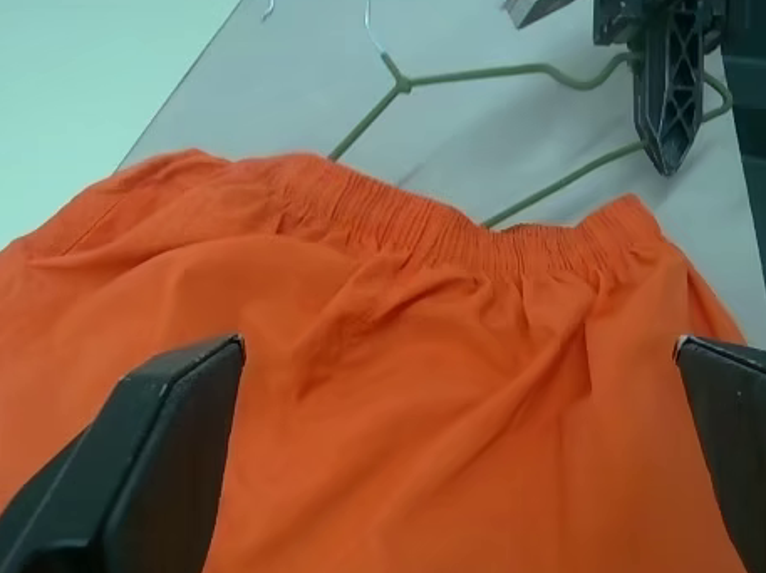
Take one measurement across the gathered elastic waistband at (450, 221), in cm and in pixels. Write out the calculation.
Physical size ≈ 17.6 cm
Opposite edges: (281, 199), (643, 246)
Size in the image = √((643 - 281)² + (246 - 199)²) = 365 px
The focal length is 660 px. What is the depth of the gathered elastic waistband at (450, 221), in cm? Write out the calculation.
Depth = focal length · physical size / size in the image = 660 · 17.6 / 365 = 31.8 cm
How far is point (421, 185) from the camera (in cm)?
37.8
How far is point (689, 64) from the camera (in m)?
0.322
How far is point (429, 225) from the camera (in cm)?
32.4
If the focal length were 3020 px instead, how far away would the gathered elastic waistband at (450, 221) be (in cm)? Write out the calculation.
Depth = focal length · physical size / size in the image = 3020 · 17.6 / 365 = 145.6 cm
